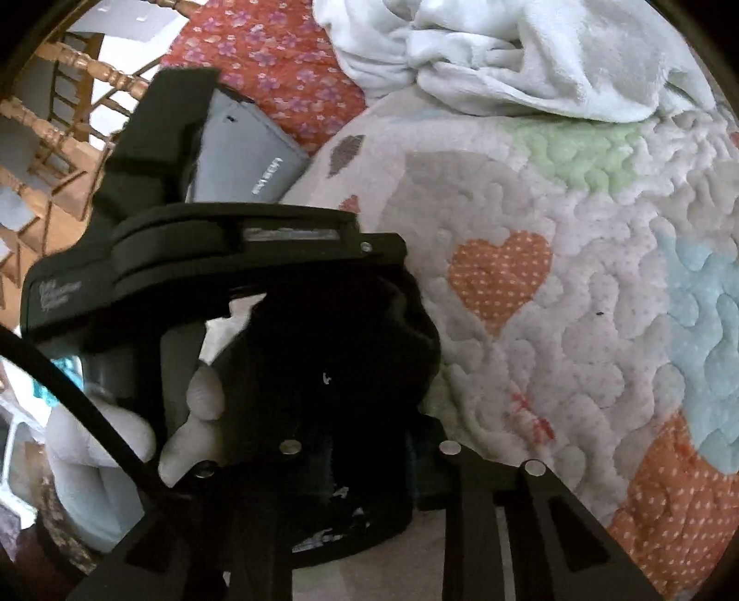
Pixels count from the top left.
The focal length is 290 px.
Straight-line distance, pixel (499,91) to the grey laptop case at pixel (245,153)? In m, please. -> 0.388m
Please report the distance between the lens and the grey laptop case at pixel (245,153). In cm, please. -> 36.9cm
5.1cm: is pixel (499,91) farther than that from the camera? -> yep
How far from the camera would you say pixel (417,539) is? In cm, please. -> 9.5cm
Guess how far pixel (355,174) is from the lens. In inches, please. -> 10.4in
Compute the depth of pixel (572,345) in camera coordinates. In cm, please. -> 8.7cm
